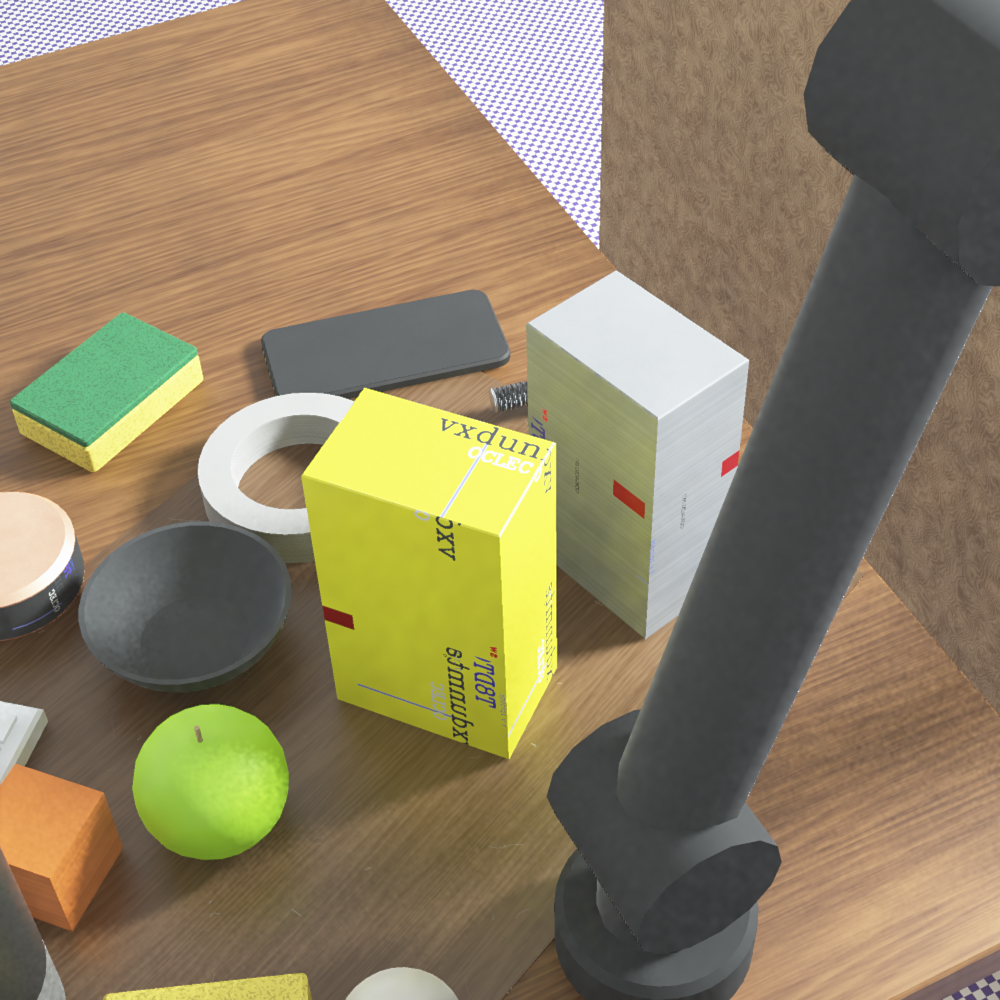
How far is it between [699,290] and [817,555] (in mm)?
1005

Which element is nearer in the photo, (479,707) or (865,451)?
(865,451)

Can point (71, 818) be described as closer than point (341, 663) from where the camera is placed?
Yes

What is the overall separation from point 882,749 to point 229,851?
32.6 cm

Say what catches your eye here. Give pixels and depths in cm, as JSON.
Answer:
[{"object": "phone", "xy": [387, 347], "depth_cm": 105.0}, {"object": "box", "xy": [634, 442], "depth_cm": 80.4}]

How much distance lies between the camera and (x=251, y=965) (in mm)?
774

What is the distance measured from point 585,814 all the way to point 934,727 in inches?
9.63

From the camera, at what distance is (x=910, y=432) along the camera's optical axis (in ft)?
1.807

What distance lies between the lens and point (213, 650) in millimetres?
895

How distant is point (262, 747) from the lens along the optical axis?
787 millimetres

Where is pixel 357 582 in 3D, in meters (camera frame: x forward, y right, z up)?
(0.793, -0.067, -0.039)

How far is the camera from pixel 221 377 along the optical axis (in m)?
1.049

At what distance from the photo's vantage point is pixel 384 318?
3.508 ft

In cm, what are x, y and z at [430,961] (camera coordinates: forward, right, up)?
(77.2, -3.2, -21.1)

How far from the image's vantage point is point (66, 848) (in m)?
0.763

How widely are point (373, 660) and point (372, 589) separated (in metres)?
0.057

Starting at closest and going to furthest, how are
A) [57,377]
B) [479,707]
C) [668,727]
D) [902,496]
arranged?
[668,727] → [479,707] → [57,377] → [902,496]

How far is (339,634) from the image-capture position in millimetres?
831
